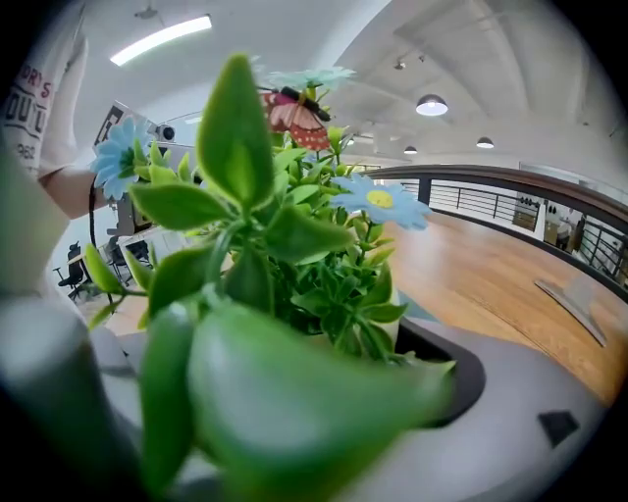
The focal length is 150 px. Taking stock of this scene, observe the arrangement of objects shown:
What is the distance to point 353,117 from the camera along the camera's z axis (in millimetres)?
3968

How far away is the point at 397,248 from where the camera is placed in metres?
0.293

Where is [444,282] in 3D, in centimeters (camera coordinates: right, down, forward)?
(18.6, 5.0, 17.2)

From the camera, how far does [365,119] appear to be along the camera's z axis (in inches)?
158.11

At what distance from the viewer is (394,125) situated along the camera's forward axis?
405.5 centimetres

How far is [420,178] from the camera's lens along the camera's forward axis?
2.199ft

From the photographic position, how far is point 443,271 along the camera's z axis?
0.197 m

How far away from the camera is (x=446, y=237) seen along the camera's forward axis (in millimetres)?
305

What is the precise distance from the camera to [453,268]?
7.74 inches

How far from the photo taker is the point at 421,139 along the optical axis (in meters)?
4.351
